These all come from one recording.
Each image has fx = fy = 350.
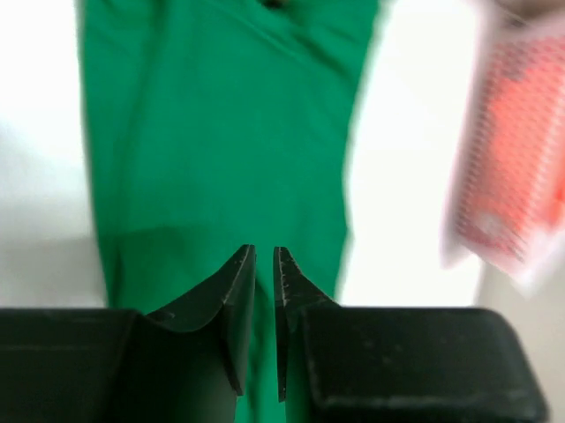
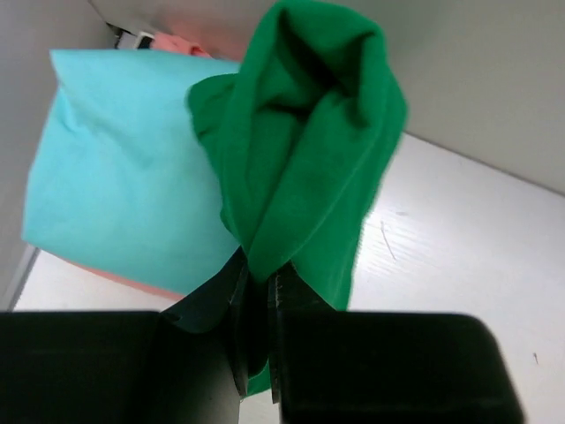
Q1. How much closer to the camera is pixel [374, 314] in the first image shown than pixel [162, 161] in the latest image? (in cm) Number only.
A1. 26.2

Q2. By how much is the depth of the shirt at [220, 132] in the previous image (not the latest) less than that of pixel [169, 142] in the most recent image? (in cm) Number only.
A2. 8.8

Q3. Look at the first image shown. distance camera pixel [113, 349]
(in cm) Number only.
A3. 3.4

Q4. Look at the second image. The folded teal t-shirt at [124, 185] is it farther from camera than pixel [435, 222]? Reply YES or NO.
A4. NO

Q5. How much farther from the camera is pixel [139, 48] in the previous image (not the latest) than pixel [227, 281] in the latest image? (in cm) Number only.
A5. 6.5

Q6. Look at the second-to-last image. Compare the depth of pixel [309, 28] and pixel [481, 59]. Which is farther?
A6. pixel [481, 59]

